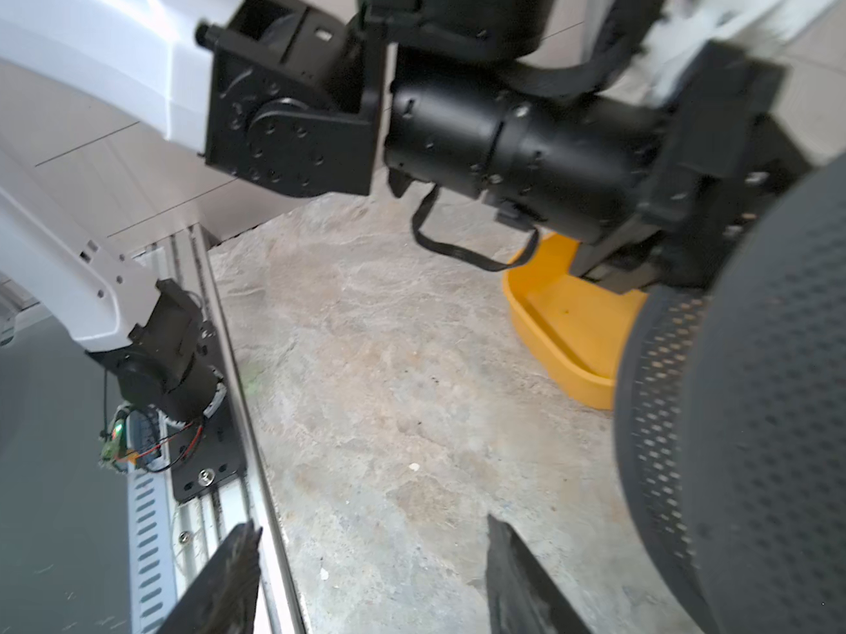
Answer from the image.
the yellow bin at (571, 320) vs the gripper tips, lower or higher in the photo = higher
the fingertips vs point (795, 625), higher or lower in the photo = higher
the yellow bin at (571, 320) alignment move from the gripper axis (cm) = 21.1 right / 13.1 down
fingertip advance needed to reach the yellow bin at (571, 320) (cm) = 32.5
